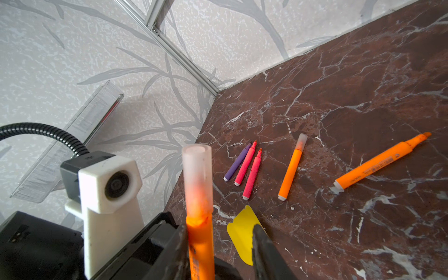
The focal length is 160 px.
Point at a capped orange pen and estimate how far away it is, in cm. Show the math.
Position in the image: (290, 169)
Endpoints: (280, 200), (304, 134)
Size in the image = sqrt((304 - 280)^2 + (200 - 134)^2) = 70 px
True size: about 13.5 cm
Depth = focal length * true size / size in the image = 160 * 13.5 / 70 = 30.9 cm
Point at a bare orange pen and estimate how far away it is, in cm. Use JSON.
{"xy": [380, 162], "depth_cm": 21.8}
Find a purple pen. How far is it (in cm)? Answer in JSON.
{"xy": [237, 161], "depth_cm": 42.9}
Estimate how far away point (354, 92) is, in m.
0.303
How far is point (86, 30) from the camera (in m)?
0.544
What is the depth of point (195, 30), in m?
0.599
